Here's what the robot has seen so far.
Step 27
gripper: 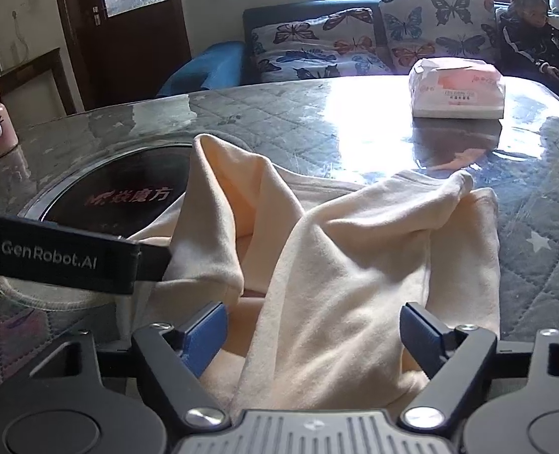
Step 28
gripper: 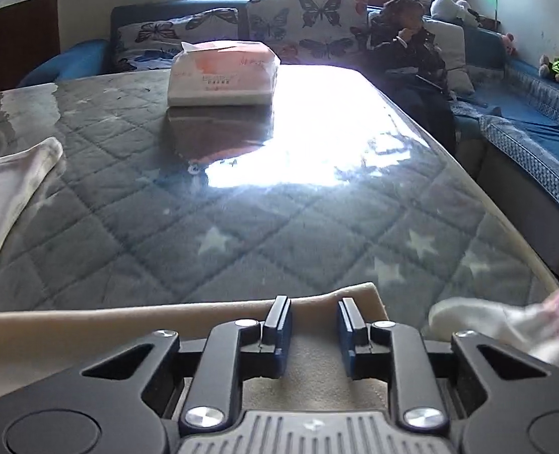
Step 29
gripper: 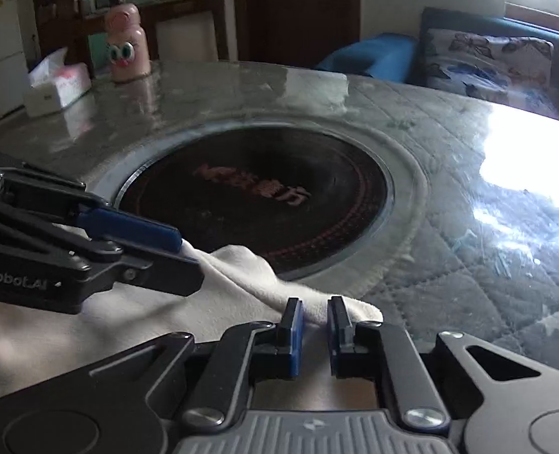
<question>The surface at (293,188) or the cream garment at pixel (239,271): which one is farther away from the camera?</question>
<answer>The surface at (293,188).</answer>
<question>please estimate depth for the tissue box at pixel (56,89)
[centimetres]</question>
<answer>Approximately 52.7 cm.</answer>
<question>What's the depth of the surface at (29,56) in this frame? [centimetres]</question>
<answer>Approximately 333.9 cm.</answer>
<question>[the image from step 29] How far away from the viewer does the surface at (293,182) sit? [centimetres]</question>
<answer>Approximately 31.1 cm.</answer>
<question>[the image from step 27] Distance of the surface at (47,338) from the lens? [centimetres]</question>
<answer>Approximately 23.4 cm.</answer>
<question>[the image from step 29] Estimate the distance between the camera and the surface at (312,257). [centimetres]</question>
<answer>Approximately 23.5 cm.</answer>
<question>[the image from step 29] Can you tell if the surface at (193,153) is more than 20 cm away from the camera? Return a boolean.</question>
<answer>True</answer>
